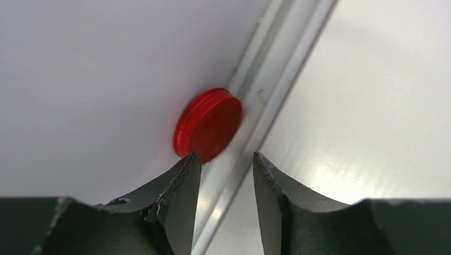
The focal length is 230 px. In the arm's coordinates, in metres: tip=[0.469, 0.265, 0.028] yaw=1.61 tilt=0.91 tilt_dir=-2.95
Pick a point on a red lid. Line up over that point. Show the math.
Red lid: pixel (209, 123)
Going straight down, the gripper lands at: (232, 155)
Error right in the image ≈ -0.013 m
Error up in the image ≈ 0.023 m
Image right, in the arm's axes = (cos(yaw), sin(yaw)) = (cos(1.61), sin(1.61)) = (-0.039, 0.999)
Image up, in the arm's axes = (-sin(yaw), cos(yaw)) = (-0.999, -0.039)
Move = error right * image right + error up * image up = -0.013 * (-0.039, 0.999) + 0.023 * (-0.999, -0.039) = (-0.022, -0.014) m
Goal = tip + move = (0.469, 0.265) + (-0.022, -0.014) = (0.447, 0.251) m
Length of the move = sqrt((-0.022)^2 + (-0.014)^2) = 0.026 m
Lined up before moving (within 0.02 m)? 0.026 >= 0.02, so no
